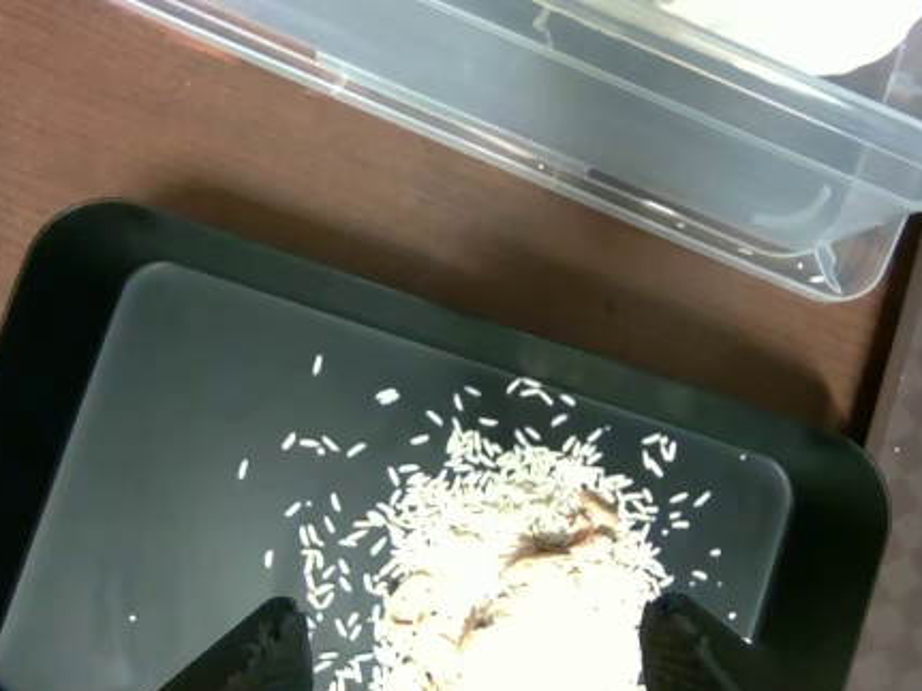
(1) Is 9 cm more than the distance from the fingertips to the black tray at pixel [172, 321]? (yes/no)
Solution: no
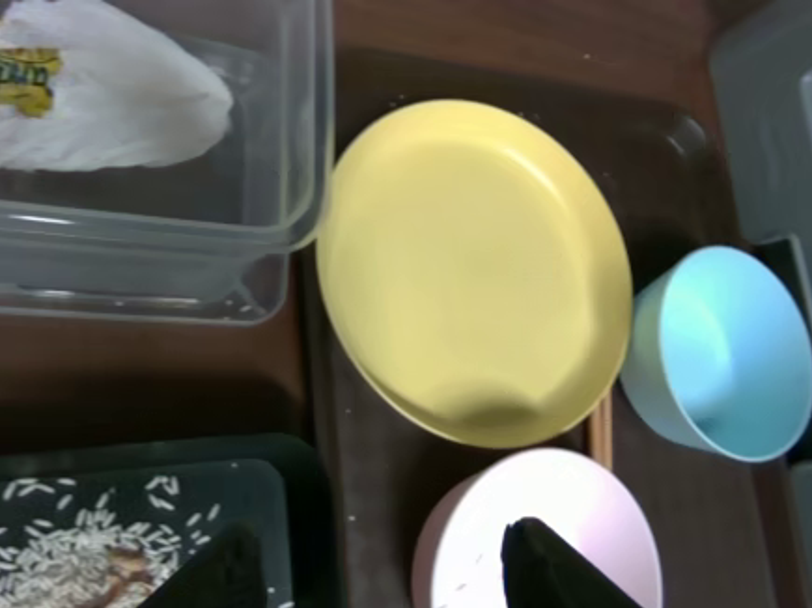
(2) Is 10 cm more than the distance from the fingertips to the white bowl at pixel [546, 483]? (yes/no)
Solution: no
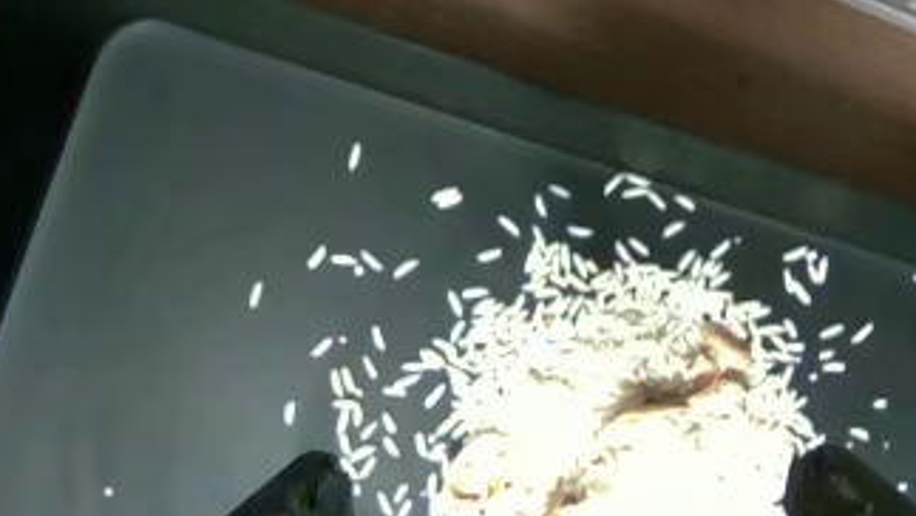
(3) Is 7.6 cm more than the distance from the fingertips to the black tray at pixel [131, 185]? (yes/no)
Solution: no
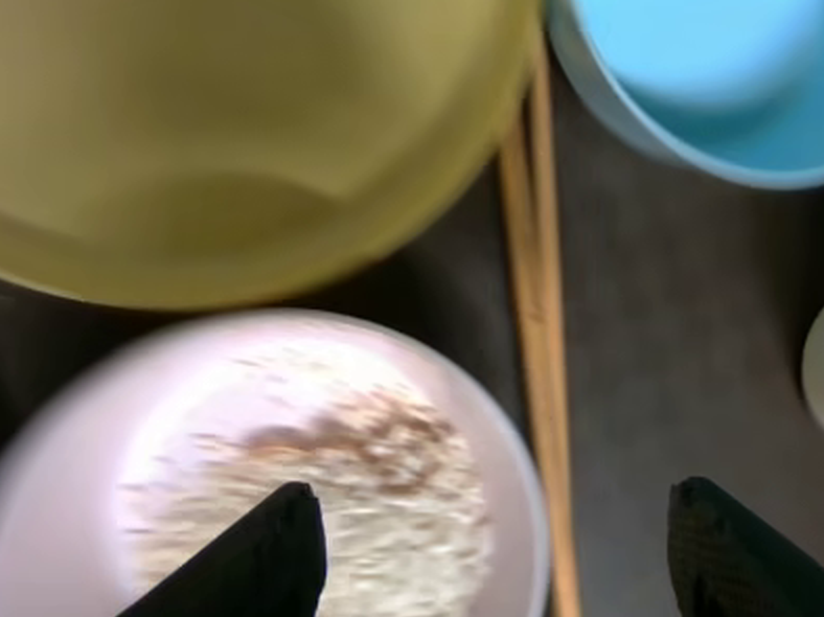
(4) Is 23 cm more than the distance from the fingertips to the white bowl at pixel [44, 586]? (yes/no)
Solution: yes
